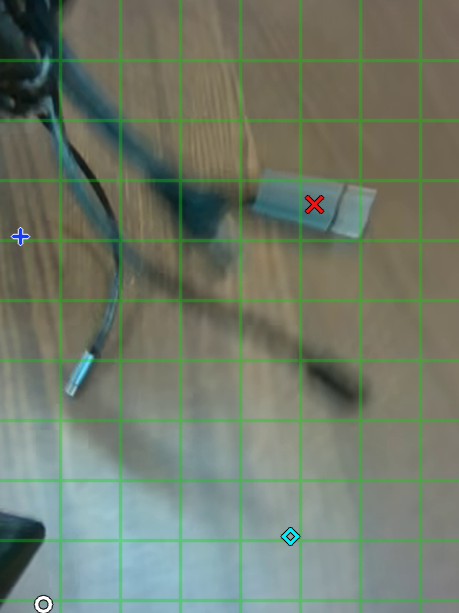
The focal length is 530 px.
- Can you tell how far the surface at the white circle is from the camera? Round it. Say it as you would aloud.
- twenty-seven centimetres
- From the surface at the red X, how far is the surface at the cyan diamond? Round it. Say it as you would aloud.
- twenty-six centimetres
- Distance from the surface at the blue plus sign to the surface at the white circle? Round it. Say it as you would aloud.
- twenty-four centimetres
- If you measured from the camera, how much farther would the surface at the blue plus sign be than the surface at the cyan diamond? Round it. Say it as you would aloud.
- seven centimetres
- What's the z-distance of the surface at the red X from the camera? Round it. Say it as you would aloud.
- forty-five centimetres
